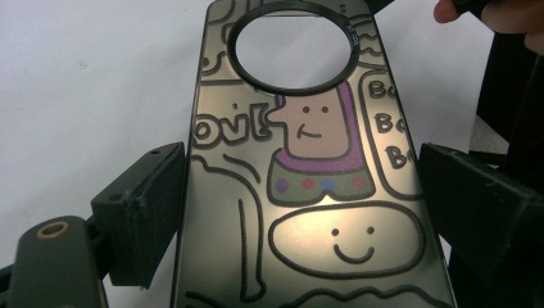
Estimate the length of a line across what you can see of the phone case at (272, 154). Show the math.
Actual size ~ 7.2 cm
Opposite edges: (189, 154), (413, 154)
Size in pixels = 413 - 189 = 224 px
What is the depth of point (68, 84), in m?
0.145
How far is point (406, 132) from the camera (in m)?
0.092
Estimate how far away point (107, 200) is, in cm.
6.1
